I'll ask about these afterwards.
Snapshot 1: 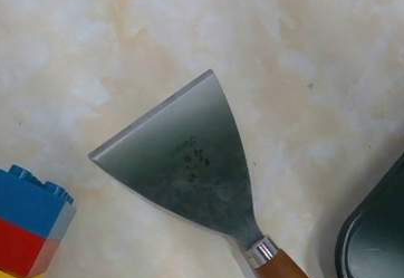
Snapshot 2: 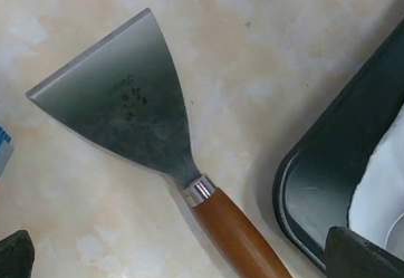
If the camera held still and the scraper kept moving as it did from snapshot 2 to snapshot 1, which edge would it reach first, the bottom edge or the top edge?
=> The bottom edge.
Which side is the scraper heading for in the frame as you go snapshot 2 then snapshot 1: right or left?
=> Right.
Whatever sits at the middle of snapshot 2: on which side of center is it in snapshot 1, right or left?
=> Right.
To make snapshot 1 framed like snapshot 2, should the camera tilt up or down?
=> Down.
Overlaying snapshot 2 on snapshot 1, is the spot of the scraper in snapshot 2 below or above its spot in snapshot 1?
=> Above.
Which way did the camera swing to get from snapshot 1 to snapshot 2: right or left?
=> Right.
